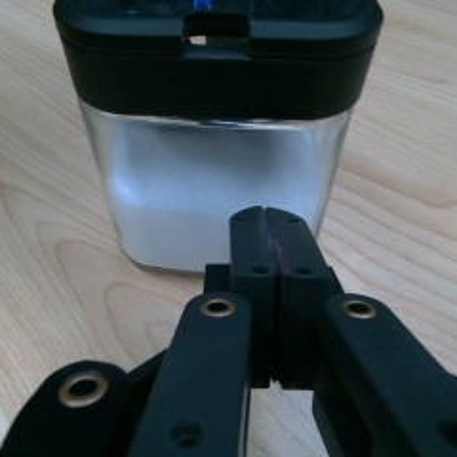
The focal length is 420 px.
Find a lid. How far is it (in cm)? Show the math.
Pixel: (176, 58)
Opposite edges: (69, 59), (368, 59)
Size in pixels = 368 - 69 = 299 px
True size ≈ 6.6 cm
Distance from the camera = focal length * true size / size in pixels = 420 * 6.6 / 299 = 9.3 cm
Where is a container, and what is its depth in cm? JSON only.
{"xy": [218, 82], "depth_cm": 8.9}
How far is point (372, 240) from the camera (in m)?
0.160
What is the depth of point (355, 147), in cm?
19.9
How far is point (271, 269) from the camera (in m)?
0.080
